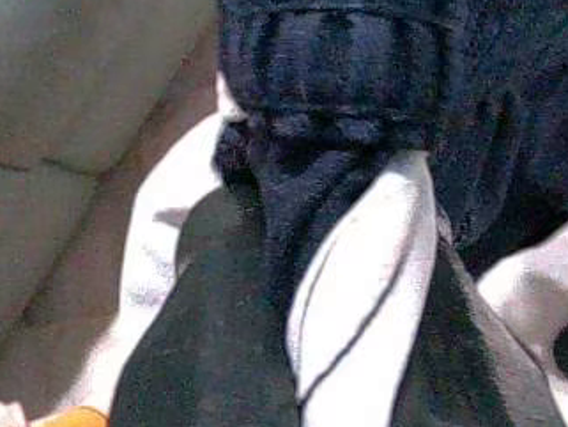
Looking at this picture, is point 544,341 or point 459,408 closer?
point 459,408

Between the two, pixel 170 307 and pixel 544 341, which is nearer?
pixel 170 307

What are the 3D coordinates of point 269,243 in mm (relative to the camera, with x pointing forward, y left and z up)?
(65, 1, -3)

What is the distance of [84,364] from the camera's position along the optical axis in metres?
0.881

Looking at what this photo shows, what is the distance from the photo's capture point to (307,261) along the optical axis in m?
0.063

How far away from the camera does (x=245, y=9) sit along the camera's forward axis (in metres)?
0.068

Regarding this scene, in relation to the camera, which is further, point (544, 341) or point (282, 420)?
point (544, 341)

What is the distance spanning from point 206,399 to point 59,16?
0.527 m

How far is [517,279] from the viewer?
729mm

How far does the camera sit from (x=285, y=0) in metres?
0.065

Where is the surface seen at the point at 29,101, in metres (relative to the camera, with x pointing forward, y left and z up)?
(0.557, 0.202, 0.088)

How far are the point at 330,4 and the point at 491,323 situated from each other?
1.31 inches

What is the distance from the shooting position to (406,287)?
0.063m

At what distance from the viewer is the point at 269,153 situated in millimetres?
67

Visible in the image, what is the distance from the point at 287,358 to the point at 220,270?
1.2cm

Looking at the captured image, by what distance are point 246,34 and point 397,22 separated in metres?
0.014

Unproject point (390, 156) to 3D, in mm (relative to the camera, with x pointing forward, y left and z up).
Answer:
(65, -9, 5)

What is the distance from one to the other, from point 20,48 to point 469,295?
0.518 meters

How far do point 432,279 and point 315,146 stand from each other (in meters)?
0.017

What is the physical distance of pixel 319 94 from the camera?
63 millimetres

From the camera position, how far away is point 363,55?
2.47 inches
